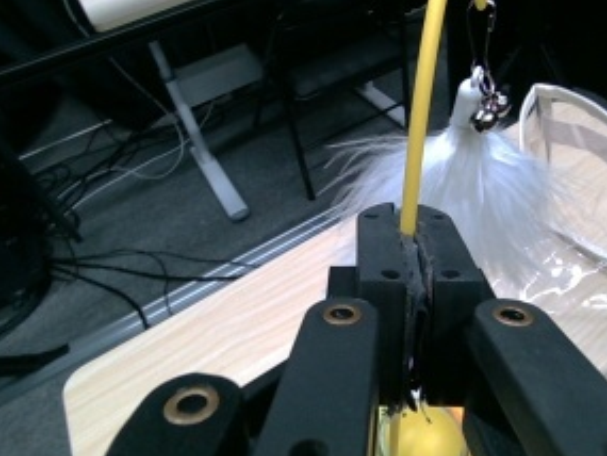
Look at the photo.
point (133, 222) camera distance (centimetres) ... 177
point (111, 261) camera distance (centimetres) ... 165
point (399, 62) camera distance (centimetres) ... 142
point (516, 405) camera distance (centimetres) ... 6
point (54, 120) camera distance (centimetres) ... 213
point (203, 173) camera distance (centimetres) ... 185
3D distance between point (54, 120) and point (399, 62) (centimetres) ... 154
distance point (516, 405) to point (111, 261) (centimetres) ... 173
